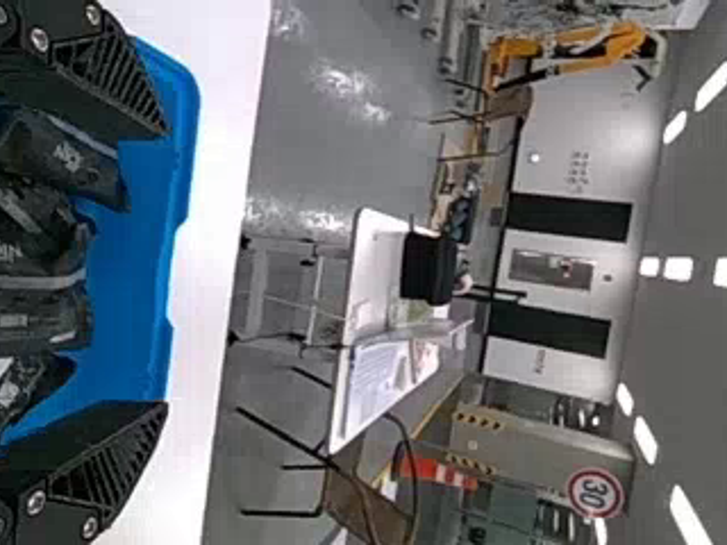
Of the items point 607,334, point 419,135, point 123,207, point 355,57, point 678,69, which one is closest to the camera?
point 123,207

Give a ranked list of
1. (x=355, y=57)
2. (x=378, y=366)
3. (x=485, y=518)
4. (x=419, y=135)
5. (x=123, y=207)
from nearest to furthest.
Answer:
(x=123, y=207), (x=378, y=366), (x=355, y=57), (x=419, y=135), (x=485, y=518)

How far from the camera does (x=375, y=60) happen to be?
294.6 centimetres

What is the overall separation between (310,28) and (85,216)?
2.133 m

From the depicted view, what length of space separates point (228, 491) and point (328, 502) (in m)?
0.449

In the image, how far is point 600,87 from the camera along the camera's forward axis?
7747mm

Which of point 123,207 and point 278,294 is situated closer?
point 123,207

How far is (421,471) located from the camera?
4840 mm

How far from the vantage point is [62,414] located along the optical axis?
1.300 ft

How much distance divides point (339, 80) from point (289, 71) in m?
0.504

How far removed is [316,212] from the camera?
2573 mm

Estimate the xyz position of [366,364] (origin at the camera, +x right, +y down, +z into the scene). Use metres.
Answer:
(0.007, 0.240, 1.287)

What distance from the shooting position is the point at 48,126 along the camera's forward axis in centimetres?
29.7

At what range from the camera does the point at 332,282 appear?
2.802 m

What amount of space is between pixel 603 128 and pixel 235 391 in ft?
25.421

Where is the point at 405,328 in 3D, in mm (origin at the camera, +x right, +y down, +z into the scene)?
(120, 161, 1430)

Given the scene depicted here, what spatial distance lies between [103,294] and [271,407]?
82.23 inches

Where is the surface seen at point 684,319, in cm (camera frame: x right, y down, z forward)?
(378.3, 54.9, 589.2)

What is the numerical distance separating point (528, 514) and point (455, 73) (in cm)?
905.8

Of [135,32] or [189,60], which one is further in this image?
[189,60]

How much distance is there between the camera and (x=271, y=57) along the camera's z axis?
6.450 ft

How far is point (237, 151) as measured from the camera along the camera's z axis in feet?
1.851

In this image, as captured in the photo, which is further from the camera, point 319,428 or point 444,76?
point 444,76
